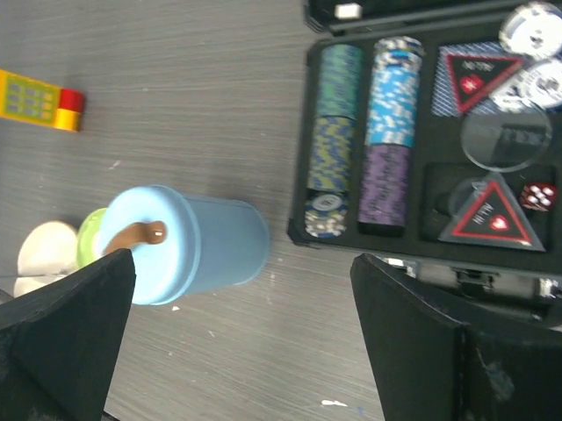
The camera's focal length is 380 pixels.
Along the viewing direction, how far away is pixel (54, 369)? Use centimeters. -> 8.4 centimeters.
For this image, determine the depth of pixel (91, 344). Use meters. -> 0.104 meters.
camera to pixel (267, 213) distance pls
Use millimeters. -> 457 millimeters.
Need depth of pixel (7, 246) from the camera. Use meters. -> 0.678 meters.
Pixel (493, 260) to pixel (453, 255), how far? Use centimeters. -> 2.8 centimeters.
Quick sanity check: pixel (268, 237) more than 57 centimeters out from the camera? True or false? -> False.
